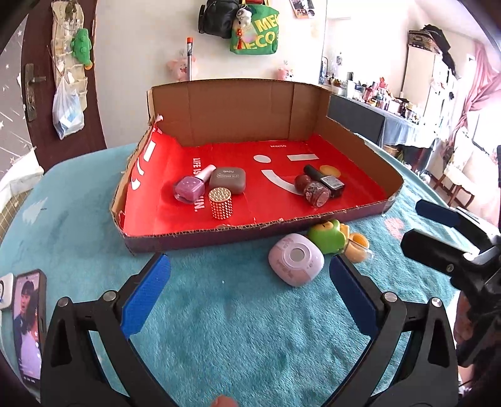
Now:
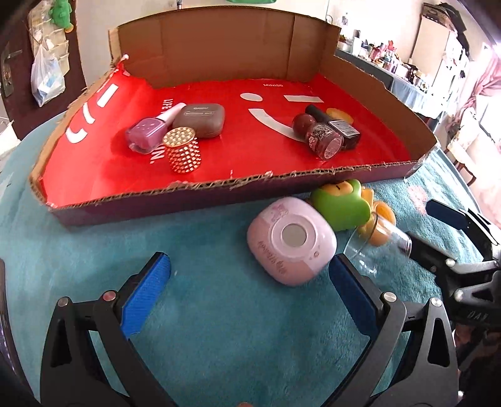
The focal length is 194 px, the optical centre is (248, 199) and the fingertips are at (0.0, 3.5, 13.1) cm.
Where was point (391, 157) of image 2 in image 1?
[370, 199]
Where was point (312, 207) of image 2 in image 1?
[307, 238]
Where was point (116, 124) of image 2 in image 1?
[161, 178]
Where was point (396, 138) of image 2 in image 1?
[374, 183]
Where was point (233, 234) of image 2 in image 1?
[259, 256]
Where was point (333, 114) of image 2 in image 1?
[325, 170]
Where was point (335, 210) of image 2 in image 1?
[321, 240]
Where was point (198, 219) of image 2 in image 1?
[235, 249]
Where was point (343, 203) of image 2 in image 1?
[327, 236]
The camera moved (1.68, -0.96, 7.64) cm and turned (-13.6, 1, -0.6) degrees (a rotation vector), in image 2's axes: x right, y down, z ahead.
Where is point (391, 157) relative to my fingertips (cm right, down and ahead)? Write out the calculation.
Match in image 1: (370, 199)
Lens distortion: too large to triangulate
Depth ~ 18.7 cm
Right of the camera ~ 17.7 cm
Down from the camera ~ -5.2 cm
Offset = (right, down, depth) - fingertips = (17.7, -5.2, 18.7) - (0.0, 3.5, 13.1) = (17.7, -8.7, 5.6) cm
Would the fingertips close on that exact spot? no
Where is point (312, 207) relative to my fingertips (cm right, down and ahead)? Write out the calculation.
Match in image 1: (307, 238)
Lens distortion: too large to triangulate
Depth ~ 12.1 cm
Right of the camera ~ 4.2 cm
Down from the camera ~ 0.5 cm
Offset = (right, down, depth) - fingertips = (4.2, 0.5, 12.1) - (0.0, 3.5, 13.1) = (4.2, -3.0, -1.0) cm
Would the fingertips close on that exact spot? no
